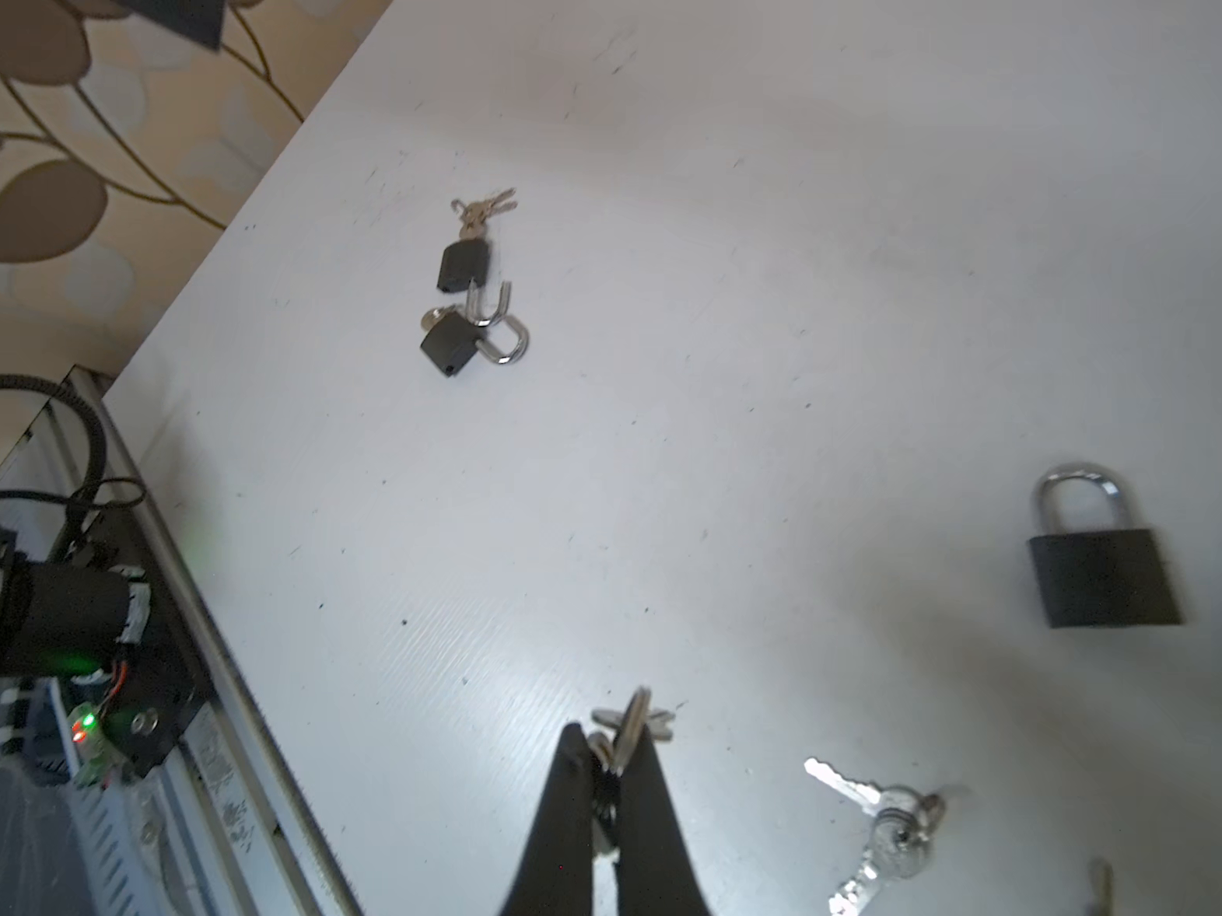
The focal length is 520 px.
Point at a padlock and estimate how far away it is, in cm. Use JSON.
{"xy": [1099, 571], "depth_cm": 17.0}
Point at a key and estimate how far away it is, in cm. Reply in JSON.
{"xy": [861, 791], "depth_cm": 18.3}
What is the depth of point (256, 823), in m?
0.272
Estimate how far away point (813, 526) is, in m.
0.217
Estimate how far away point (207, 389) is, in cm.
42.3
